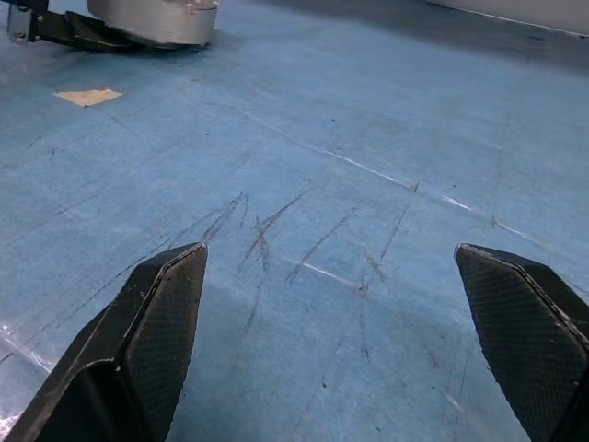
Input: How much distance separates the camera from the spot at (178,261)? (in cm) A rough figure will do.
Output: The spot at (178,261) sits about 8 cm away.
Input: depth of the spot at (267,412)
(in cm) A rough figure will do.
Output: Somewhere near 9 cm.
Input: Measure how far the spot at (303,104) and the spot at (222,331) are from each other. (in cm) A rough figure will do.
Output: approx 16 cm
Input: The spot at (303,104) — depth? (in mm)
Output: Its depth is about 225 mm.
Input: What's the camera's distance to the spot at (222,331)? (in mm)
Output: Estimated at 110 mm.
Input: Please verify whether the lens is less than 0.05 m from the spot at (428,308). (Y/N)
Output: N
